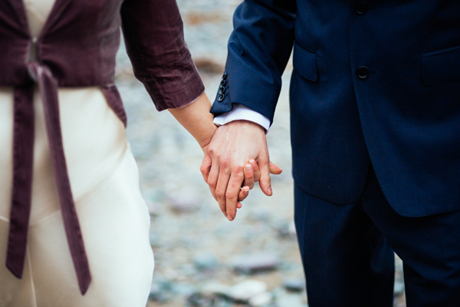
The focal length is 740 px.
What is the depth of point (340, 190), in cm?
139.4
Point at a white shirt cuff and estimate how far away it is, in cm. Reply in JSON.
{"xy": [242, 116], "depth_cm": 142.3}
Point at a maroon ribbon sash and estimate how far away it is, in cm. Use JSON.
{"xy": [27, 175], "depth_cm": 104.1}
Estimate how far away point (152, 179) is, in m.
2.663
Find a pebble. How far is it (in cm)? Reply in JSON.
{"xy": [254, 262], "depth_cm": 212.4}
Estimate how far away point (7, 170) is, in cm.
104.5
